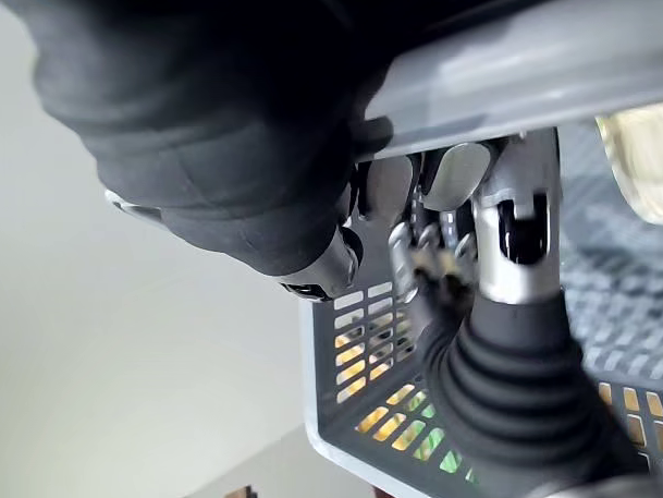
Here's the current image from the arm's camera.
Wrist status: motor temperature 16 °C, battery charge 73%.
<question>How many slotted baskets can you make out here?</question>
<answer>Just one.</answer>
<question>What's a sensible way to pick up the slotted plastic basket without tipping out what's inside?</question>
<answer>Hold it firmly by the rim on opposite sides and keep it level as you lift.</answer>
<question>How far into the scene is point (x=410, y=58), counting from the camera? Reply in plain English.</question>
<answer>Point (x=410, y=58) appears at a camera distance of 6.7 cm.</answer>
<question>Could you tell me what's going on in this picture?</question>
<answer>A robotic hand with silver and black fingers is seen close up over a grey plastic basket with slotted sides. Another metallic fingered hand seems to be reflected or visible further back, and orange and green colours show through the slots. A plain pale wall fills the left side.</answer>
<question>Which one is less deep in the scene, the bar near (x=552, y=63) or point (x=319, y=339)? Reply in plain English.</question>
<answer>Looking at the bar near (x=552, y=63) and point (x=319, y=339), the camera sits closer to the bar near (x=552, y=63).</answer>
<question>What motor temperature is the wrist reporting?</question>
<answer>16 °C</answer>
